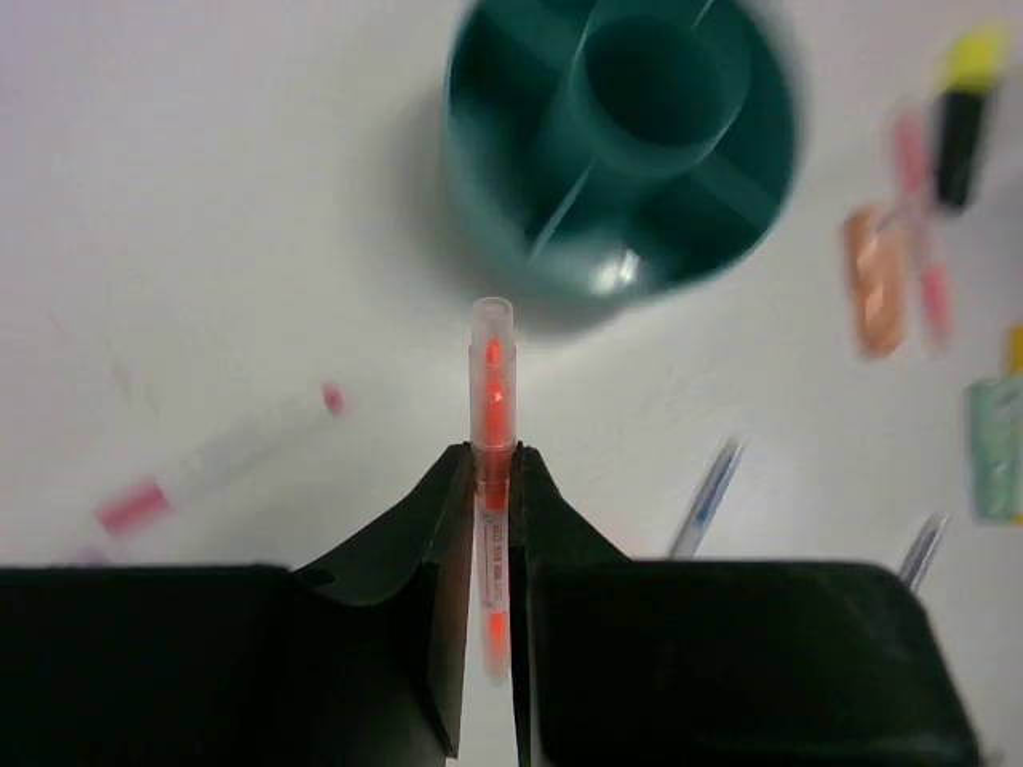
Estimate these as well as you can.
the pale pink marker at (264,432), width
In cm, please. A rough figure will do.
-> 2 cm
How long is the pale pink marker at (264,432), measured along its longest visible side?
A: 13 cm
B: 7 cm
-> A
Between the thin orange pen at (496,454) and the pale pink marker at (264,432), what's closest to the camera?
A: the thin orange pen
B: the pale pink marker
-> A
